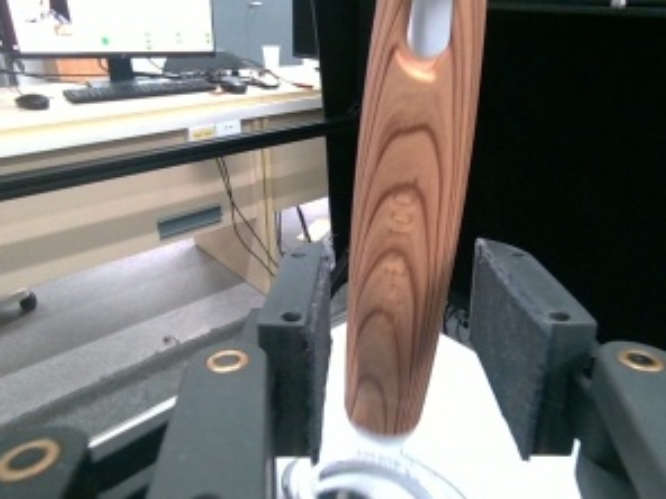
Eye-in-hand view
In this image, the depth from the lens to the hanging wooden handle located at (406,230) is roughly 9.8 cm.
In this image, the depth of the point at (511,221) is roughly 122.0 cm.
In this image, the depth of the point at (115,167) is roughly 104.5 cm.
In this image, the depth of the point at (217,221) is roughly 167.0 cm.
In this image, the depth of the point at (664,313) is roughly 100.4 cm.
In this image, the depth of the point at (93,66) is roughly 172.7 cm.
